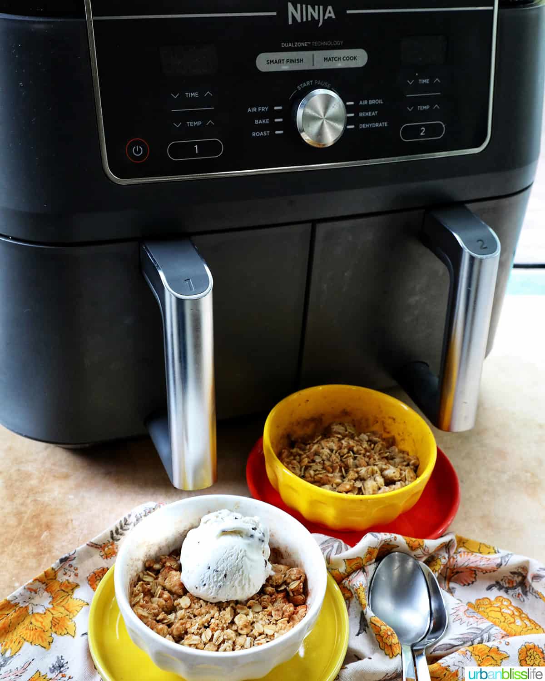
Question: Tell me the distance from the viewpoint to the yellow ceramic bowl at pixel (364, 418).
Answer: 81.4 cm.

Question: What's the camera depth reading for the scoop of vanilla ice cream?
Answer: 65.8 cm.

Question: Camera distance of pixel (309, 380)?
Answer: 82.3 cm.

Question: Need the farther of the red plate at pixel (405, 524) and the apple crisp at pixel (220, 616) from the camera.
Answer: The red plate.

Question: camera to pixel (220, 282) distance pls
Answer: 73.8 cm.

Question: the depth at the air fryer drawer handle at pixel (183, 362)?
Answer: 67.6 cm.

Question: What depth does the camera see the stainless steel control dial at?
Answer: 69.3 cm.

